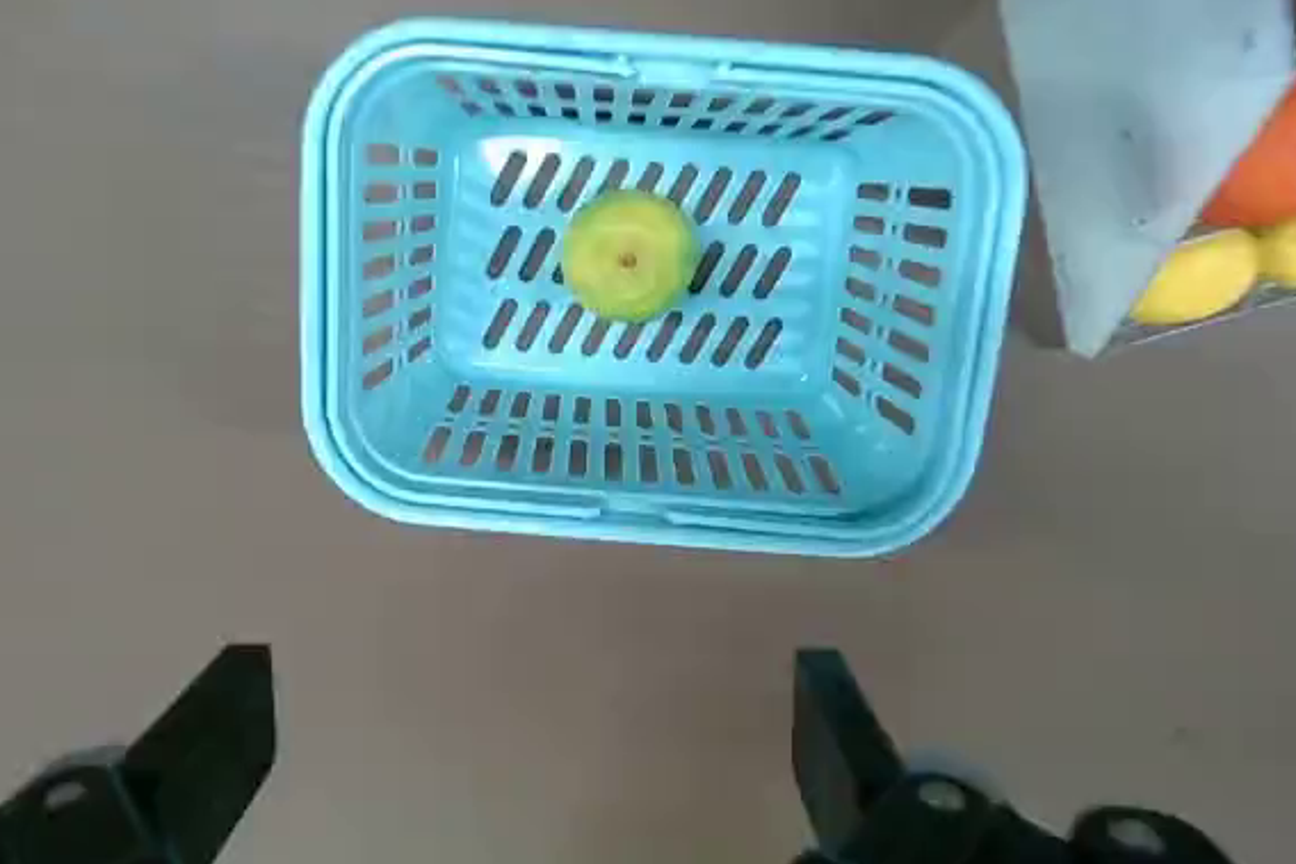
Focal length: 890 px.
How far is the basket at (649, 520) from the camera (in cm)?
40.4
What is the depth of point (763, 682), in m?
0.647
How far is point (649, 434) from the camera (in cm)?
51.8
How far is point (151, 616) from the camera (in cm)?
64.5
